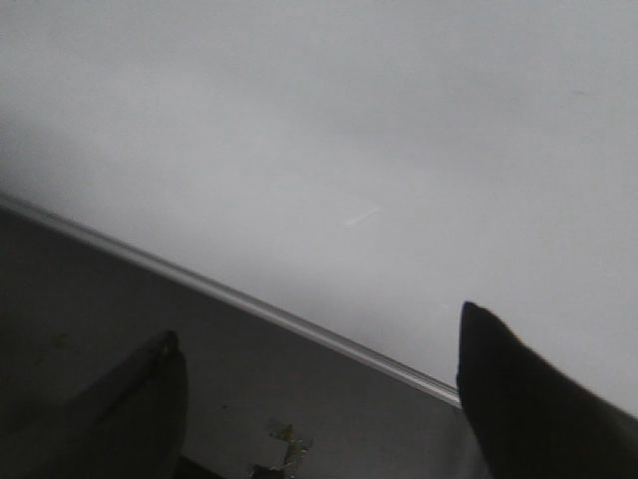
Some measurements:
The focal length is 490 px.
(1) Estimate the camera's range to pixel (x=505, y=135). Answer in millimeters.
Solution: Around 289 mm.
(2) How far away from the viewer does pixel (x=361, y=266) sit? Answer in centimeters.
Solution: Around 37.2 cm.
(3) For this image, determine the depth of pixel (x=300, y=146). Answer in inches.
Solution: Around 13.3 in.
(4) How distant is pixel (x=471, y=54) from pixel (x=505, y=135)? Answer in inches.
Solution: Around 2.0 in.
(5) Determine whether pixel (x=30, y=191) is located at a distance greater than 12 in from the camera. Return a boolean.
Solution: True
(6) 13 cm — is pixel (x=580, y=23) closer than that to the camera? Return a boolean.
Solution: False
